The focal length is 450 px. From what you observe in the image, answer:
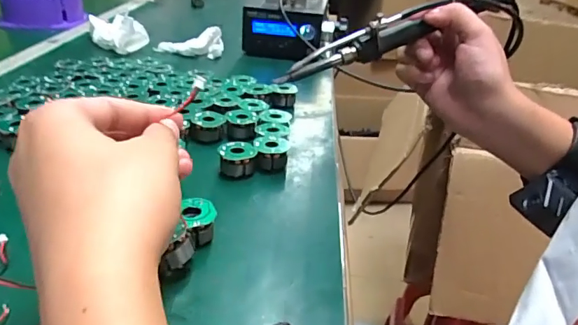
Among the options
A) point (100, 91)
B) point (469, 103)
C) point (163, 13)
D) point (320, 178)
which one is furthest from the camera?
point (163, 13)

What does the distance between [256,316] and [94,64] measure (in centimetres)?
41.7

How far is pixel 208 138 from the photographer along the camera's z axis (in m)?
0.42

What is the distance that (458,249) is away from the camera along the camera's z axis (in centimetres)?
55.5

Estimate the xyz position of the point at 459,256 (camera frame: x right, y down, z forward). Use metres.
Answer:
(0.210, 0.116, 0.557)

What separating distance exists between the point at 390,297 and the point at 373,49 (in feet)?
3.91

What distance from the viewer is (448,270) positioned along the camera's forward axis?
565 mm

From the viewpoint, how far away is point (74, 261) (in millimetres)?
125

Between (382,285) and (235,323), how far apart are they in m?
1.24

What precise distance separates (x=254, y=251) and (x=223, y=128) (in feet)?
0.53

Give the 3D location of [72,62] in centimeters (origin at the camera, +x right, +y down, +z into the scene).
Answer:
(-25.9, -12.0, 53.6)

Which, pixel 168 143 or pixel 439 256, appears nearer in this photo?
pixel 168 143

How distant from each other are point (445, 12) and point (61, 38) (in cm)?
60.6

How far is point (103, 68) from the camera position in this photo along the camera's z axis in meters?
0.53

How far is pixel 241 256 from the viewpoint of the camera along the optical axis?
295mm

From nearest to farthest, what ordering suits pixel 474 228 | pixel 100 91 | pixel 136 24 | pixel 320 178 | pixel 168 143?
pixel 168 143 < pixel 320 178 < pixel 100 91 < pixel 474 228 < pixel 136 24

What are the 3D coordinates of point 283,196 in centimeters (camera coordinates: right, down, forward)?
(-0.5, 2.7, 36.1)

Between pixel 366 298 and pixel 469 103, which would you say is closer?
pixel 469 103

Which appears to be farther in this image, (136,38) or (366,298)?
(366,298)

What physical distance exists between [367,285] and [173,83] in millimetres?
1109

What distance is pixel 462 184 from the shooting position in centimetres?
52.3

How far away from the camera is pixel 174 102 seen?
461mm

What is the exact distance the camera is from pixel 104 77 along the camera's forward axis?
505 mm
